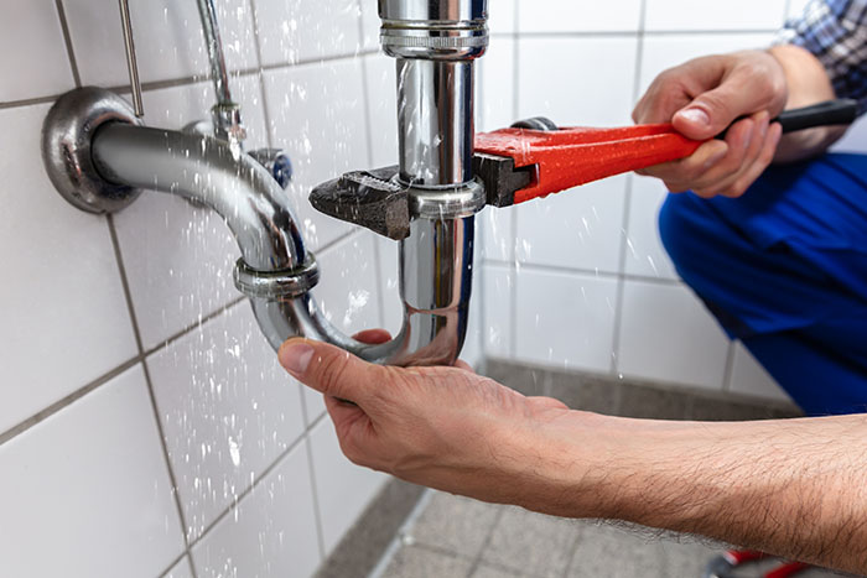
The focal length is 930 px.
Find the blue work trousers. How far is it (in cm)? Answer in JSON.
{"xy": [785, 275], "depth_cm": 76.0}
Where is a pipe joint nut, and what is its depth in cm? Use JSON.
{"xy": [276, 280], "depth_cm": 45.1}
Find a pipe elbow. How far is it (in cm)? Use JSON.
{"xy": [207, 187], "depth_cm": 43.6}
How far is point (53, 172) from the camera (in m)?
0.436
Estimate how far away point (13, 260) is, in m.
0.426
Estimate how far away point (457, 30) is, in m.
0.406
